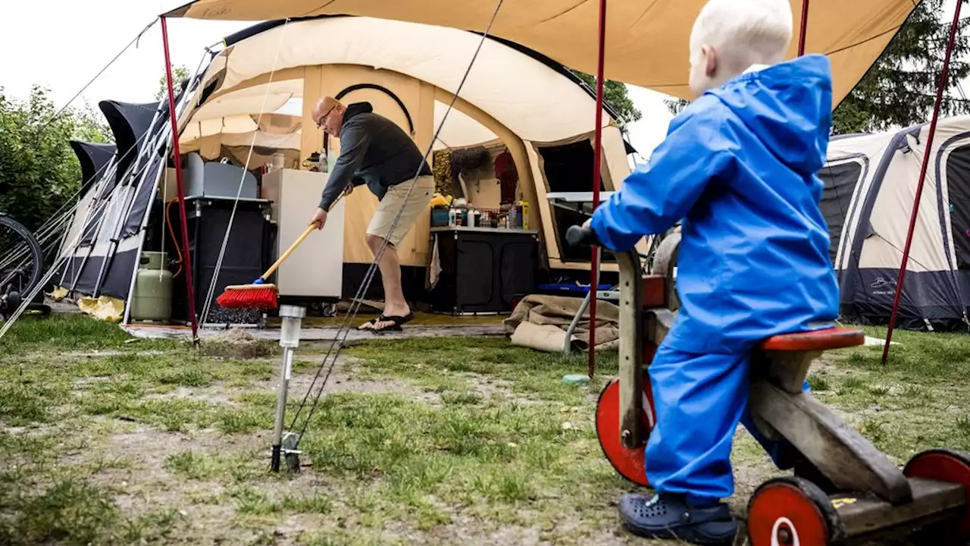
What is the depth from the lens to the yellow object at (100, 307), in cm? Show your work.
Edge pixels: (77, 303), (124, 311)
True size across the view ≈ 35.6 cm
Size in pixels = sqrt((124 - 77)^2 + (311 - 303)^2) = 48 px
Focal length ≈ 740 px
Depth = focal length * true size / size in pixels = 740 * 35.6 / 48 = 548.8 cm
